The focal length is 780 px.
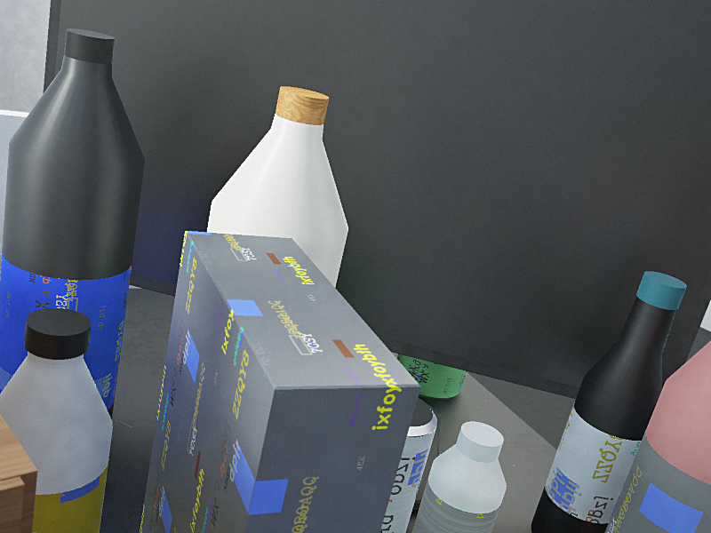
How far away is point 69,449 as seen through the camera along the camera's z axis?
14.96 inches

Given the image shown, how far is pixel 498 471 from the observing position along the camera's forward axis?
0.535 meters

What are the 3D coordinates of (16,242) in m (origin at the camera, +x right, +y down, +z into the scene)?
(-0.225, -0.016, 0.518)

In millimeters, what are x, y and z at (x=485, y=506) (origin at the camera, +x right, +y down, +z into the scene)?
(88, 162, 527)

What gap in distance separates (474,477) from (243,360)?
260 millimetres

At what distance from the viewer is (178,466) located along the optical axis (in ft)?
1.357

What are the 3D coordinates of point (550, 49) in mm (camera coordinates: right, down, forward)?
(144, -160, 576)

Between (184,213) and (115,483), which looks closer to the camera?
(115,483)

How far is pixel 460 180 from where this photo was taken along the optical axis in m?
0.615

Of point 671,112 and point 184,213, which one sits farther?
point 184,213

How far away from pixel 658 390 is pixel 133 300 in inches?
22.00

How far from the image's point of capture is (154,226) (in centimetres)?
66.0

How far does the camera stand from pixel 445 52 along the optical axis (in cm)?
58.6

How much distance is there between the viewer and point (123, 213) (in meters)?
0.529

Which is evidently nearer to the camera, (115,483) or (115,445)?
(115,483)

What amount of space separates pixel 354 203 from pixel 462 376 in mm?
265

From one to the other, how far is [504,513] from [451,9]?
0.405m

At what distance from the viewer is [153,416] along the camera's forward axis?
66.9 cm

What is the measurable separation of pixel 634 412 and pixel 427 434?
0.173 meters

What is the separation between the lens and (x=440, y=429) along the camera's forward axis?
0.753m

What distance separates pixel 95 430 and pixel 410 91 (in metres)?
0.345
